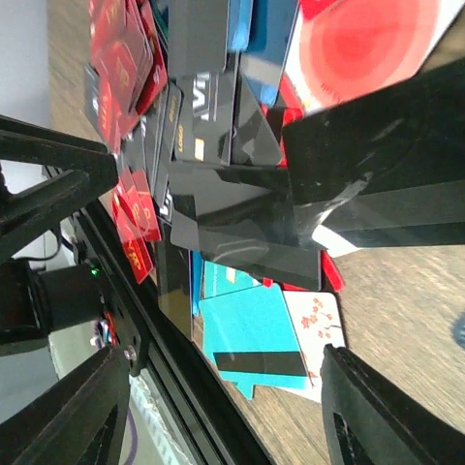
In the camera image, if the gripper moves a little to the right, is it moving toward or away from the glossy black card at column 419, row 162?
toward
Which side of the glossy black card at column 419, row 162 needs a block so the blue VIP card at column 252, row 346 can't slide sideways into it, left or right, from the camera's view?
left
